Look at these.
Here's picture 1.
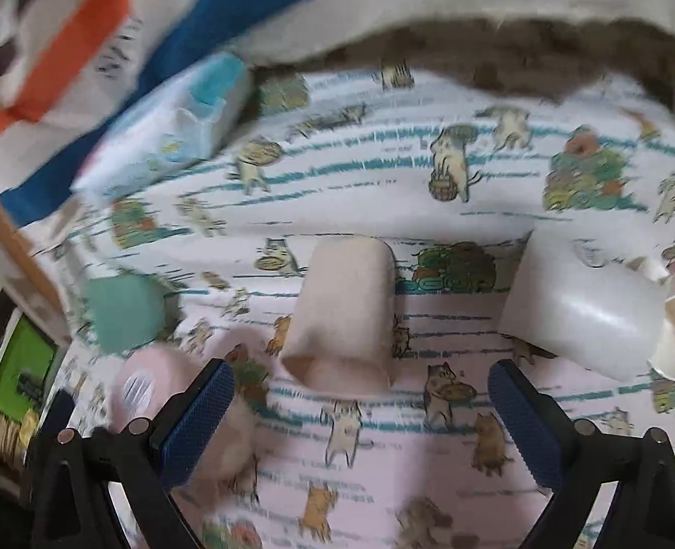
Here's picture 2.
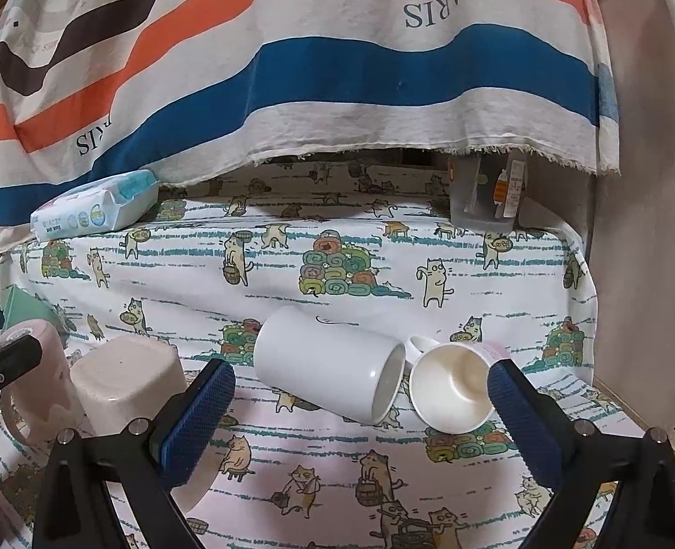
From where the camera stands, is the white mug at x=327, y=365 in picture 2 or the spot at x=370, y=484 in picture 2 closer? the spot at x=370, y=484 in picture 2
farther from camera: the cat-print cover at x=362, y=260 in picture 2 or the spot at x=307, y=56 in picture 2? the cat-print cover at x=362, y=260 in picture 2
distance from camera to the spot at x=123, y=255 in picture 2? 287mm
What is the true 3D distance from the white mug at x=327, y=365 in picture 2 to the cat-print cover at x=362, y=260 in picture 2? 111mm
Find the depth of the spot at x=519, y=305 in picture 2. 306mm
